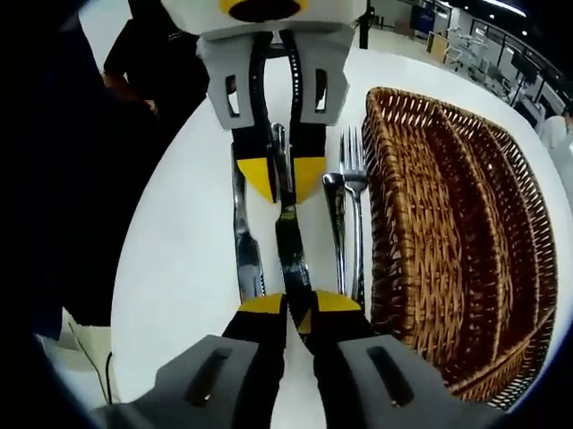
In terms of distance to the camera, between the spot at x=175, y=188 and the table knife at x=290, y=240 the larger belongs to the spot at x=175, y=188.
The distance from the camera to the wicker tray at x=448, y=224 is 12.4 cm.
The fork at x=354, y=166 sits 16.5 cm from the camera.
